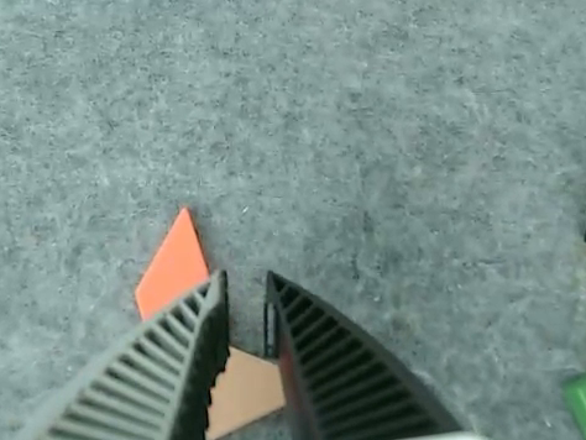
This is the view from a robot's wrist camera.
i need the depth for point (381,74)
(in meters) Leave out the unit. 0.236
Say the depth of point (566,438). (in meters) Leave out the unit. 0.193
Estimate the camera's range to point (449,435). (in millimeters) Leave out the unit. 81
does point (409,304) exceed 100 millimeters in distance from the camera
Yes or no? Yes.
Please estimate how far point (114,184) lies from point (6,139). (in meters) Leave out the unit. 0.043
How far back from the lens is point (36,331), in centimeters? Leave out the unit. 18.3
